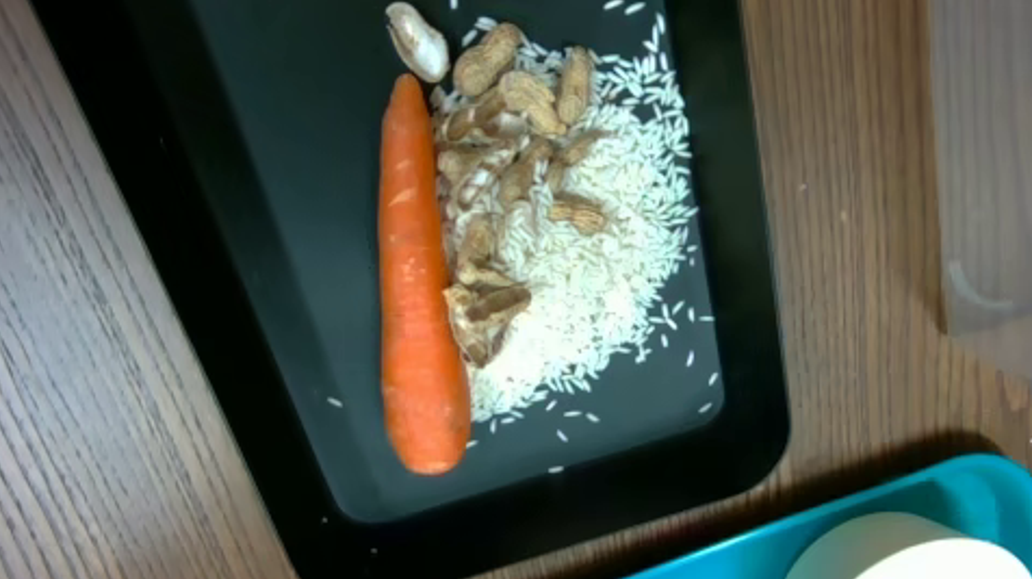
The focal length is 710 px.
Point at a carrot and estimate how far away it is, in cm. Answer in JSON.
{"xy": [421, 363], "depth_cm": 24.2}
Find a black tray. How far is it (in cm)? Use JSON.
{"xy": [228, 79], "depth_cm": 22.4}
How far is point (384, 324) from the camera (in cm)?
24.3
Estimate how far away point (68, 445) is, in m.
0.255
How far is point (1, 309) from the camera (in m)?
0.236
